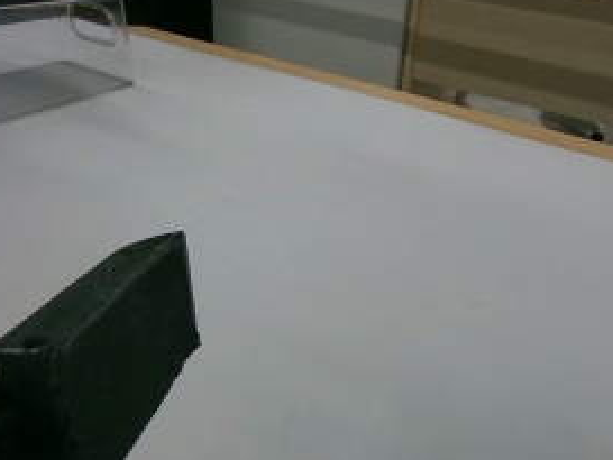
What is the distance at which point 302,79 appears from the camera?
479mm

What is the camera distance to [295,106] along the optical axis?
1.387 feet

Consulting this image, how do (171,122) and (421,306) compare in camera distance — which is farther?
(171,122)

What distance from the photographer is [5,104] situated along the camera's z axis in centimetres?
38.2

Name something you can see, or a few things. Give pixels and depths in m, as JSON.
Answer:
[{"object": "tray", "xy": [21, 43], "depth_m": 0.368}]

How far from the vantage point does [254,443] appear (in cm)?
16.6

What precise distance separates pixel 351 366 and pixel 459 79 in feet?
4.65

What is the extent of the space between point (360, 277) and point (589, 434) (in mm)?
116

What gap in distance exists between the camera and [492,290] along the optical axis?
8.93 inches

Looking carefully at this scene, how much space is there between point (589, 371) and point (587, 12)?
1.28 m

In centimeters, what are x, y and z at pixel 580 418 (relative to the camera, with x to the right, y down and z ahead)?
(10.0, 6.9, 16.8)

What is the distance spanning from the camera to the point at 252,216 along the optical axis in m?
0.28

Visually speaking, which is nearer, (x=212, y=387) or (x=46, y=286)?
(x=212, y=387)

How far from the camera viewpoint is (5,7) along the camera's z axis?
344 millimetres

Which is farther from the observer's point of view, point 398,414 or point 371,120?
point 371,120

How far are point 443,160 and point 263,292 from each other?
18.4 cm

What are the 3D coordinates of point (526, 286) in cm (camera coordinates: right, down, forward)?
(10.8, 2.8, 22.9)

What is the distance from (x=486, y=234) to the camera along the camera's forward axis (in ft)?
0.87
